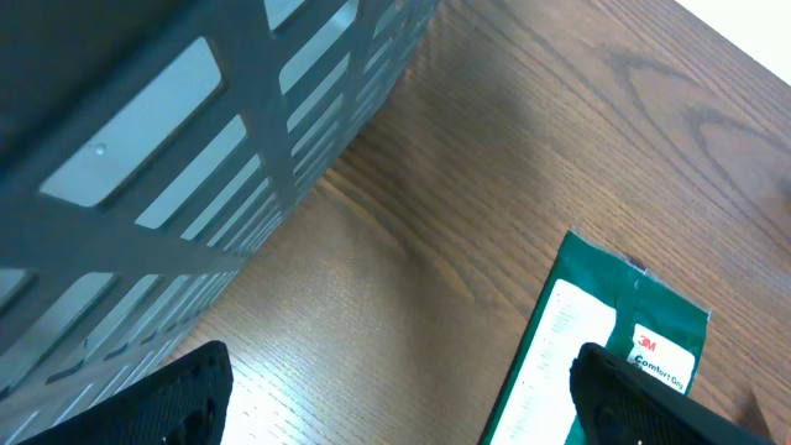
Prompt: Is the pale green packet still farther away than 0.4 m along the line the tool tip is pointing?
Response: No.

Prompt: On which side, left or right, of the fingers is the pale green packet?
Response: Right.

